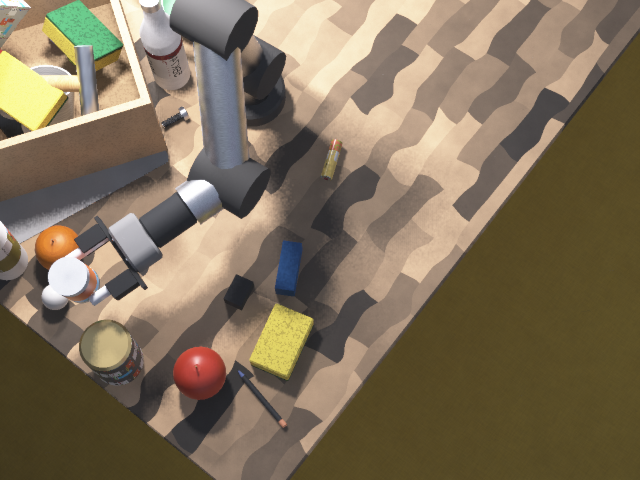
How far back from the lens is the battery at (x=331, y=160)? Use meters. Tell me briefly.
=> Depth: 1.70 m.
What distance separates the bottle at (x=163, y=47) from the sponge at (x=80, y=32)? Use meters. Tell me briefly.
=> roughly 0.15 m
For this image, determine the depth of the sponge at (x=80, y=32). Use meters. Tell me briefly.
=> Approximately 1.68 m.
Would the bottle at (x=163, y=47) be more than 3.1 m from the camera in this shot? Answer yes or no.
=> no
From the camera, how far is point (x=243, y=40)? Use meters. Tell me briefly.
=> About 1.45 m from the camera.
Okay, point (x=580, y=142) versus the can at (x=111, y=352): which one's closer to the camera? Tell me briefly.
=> The can at (x=111, y=352) is nearer.
